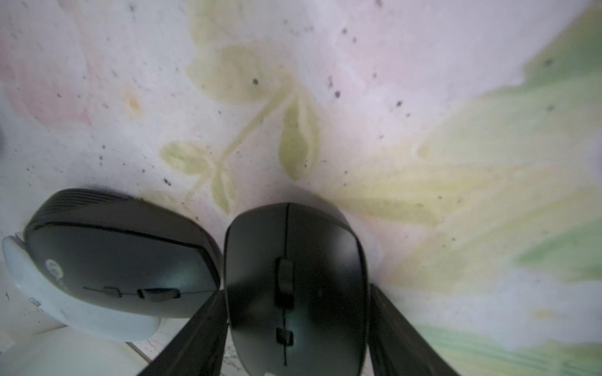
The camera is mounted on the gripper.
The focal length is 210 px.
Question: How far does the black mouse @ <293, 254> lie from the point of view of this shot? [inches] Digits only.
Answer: 2.9

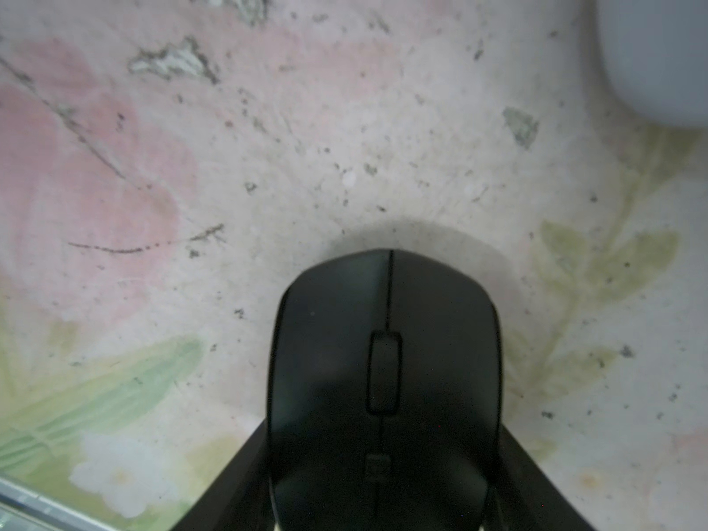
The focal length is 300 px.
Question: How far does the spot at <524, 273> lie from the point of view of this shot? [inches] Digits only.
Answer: 3.0

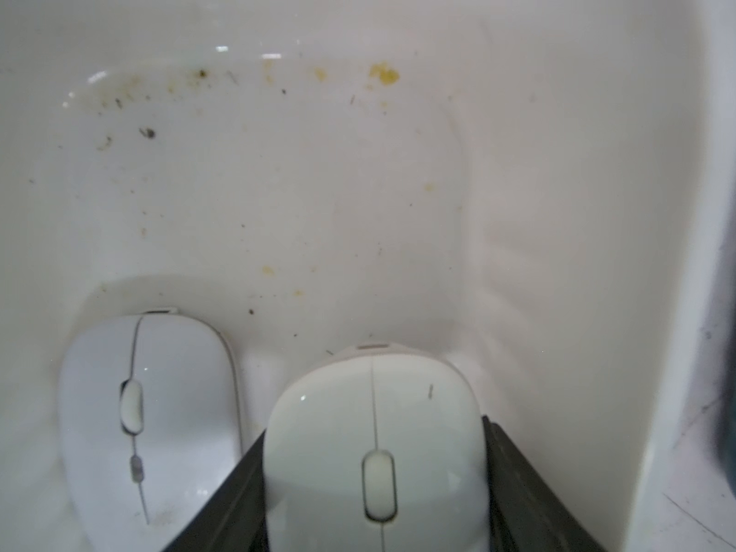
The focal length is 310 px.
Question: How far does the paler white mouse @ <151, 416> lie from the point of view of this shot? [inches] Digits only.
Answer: 3.8

